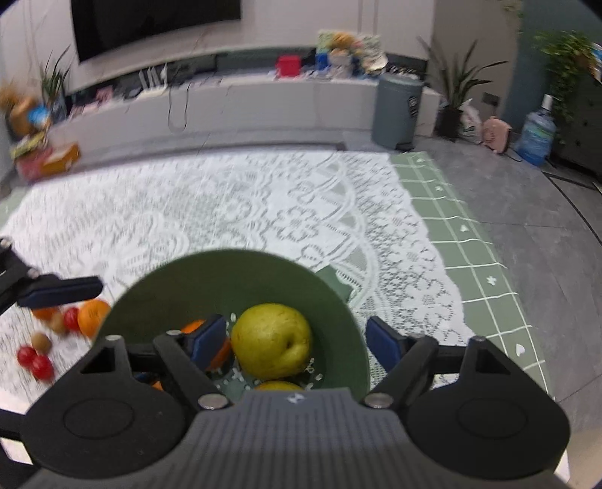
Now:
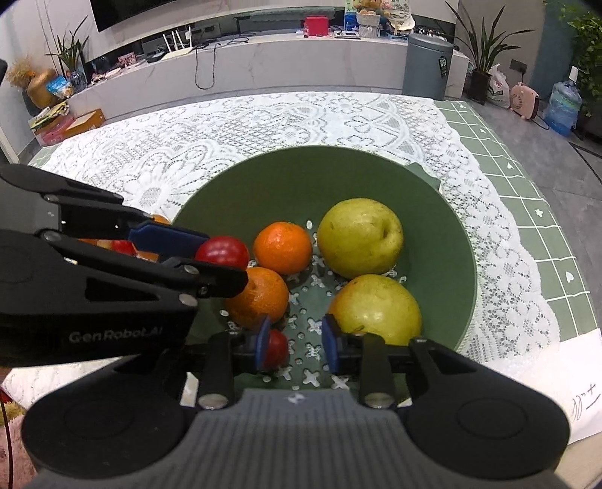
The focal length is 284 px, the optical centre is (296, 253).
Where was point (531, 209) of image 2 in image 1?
[482, 278]
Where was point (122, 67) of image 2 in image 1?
[100, 101]
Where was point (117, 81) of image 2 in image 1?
[94, 118]
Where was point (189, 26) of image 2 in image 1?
[165, 64]
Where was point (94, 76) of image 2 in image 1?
[73, 108]
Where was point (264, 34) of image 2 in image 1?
[238, 73]
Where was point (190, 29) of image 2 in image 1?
[166, 67]
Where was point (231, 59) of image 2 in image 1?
[203, 100]
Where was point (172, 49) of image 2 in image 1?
[148, 87]
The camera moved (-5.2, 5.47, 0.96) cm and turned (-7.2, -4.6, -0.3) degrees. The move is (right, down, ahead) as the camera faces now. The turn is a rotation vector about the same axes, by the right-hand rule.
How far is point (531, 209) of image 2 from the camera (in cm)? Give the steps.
Same point in image 1: (482, 278)
Lens distortion: too large to triangulate
Estimated depth ≈ 27.6 cm
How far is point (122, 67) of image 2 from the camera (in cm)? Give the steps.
Same point in image 1: (100, 101)
Lens distortion: too large to triangulate
Estimated depth ≈ 144.2 cm
